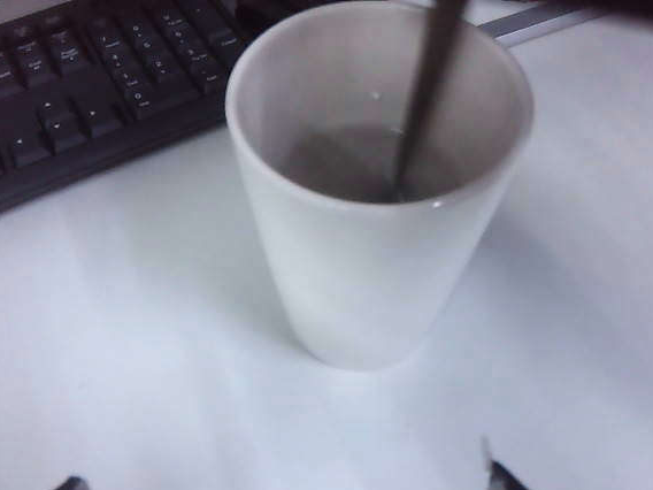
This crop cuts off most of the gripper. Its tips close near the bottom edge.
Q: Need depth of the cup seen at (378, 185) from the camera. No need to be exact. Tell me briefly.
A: Close to 20 centimeters.
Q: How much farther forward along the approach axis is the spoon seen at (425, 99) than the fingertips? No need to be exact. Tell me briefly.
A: Approximately 11 centimeters.
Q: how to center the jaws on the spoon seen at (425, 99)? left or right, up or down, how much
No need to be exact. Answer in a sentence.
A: Shift it 4 centimeters right and 5 centimeters up.
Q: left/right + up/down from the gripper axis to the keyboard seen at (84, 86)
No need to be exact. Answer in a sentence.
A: In the gripper's own frame, pointing the fingers straight at the keyboard seen at (84, 86) calls for a shift of 13 centimeters left and 3 centimeters up.
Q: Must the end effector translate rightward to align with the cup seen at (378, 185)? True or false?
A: True
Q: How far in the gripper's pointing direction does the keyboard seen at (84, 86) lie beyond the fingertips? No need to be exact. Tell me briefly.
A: Approx. 23 centimeters.
